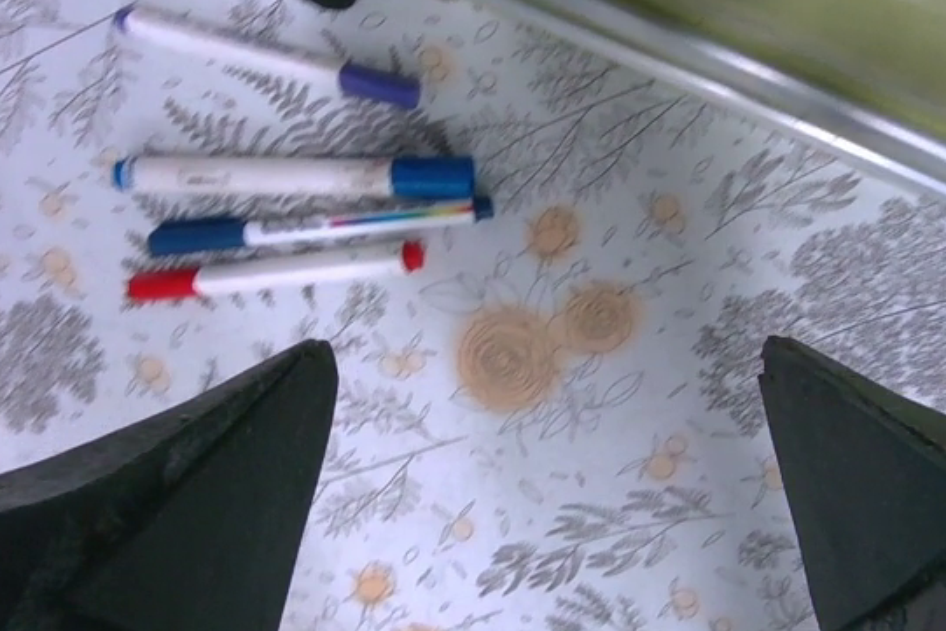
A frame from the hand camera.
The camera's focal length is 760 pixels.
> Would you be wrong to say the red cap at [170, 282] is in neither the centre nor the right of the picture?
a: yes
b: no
b: no
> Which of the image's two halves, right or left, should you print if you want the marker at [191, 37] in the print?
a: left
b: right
a: left
